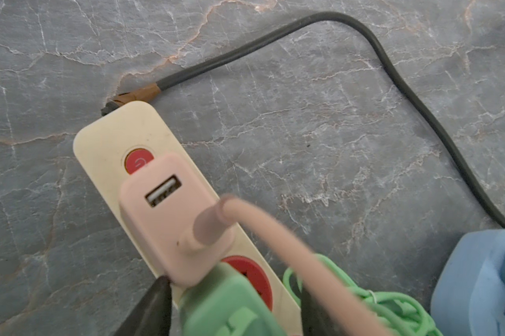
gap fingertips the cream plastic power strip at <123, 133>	9 centimeters
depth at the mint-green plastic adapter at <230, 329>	8 centimeters
